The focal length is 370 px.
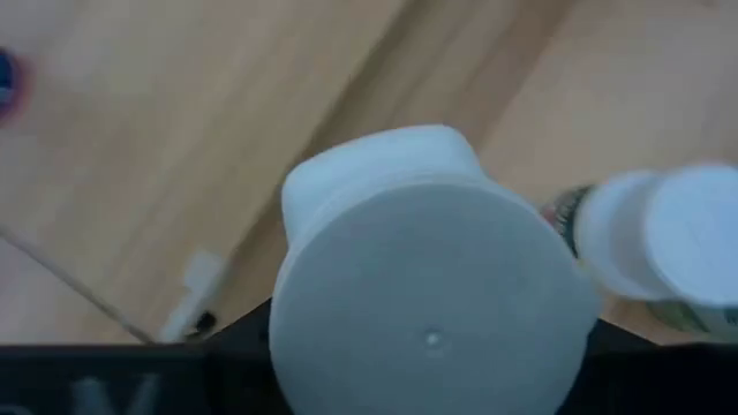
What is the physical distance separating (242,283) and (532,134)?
185mm

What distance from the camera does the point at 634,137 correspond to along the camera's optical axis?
0.689ft

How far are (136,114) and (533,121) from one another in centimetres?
20.6

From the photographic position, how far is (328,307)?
2.16 inches

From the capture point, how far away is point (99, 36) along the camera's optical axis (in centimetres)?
17.7

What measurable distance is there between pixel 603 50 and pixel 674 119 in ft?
0.183

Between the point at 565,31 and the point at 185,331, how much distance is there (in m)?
0.258

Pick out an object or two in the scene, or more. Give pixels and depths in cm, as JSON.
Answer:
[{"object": "white-capped bottle", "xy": [432, 287], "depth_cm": 5.5}]

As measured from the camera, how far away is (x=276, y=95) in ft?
0.568

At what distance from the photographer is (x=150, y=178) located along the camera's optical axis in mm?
171

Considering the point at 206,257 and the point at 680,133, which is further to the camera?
the point at 680,133

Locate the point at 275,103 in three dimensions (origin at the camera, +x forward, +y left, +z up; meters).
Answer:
(0.173, 0.045, 0.050)

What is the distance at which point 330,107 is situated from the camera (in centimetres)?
17.2

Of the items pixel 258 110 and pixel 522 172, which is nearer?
pixel 258 110

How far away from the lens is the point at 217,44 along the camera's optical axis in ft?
0.577

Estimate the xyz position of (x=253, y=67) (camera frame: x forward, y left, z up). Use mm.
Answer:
(175, 56, 68)

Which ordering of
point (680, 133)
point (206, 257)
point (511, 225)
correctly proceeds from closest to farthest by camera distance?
point (511, 225) < point (206, 257) < point (680, 133)

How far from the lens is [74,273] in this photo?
17.0 centimetres
